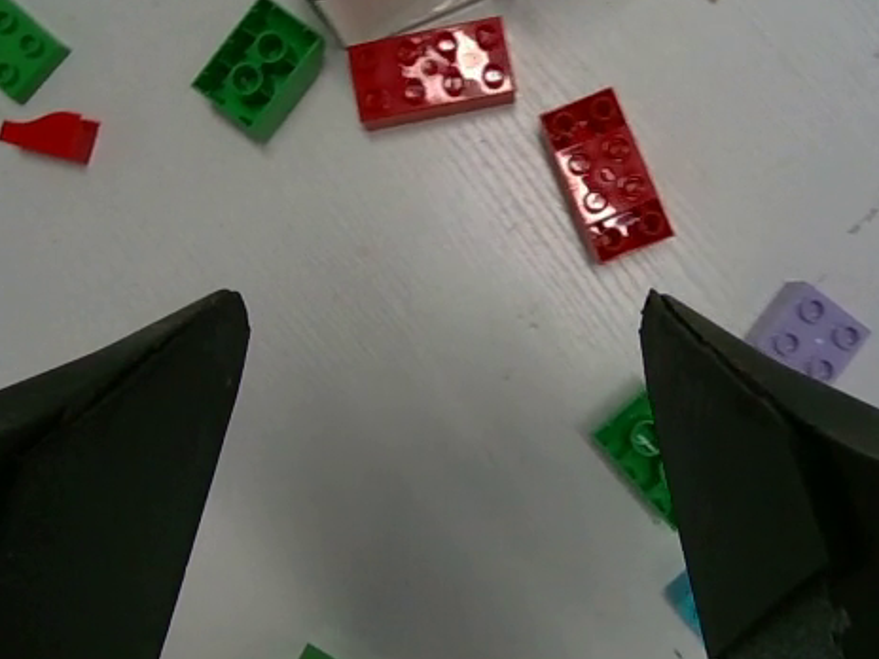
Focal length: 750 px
If a scanner swept across the photo starting from its right edge, which would it reach first, the purple brick near (x=804, y=330) or the green lego near (x=269, y=61)? the purple brick
Would the green lego near (x=269, y=61) have to move leftward in the picture to reach its centre? no
Pushed sideways the short way to the frame's border, which border does the purple brick near (x=804, y=330) hit, left or right? right
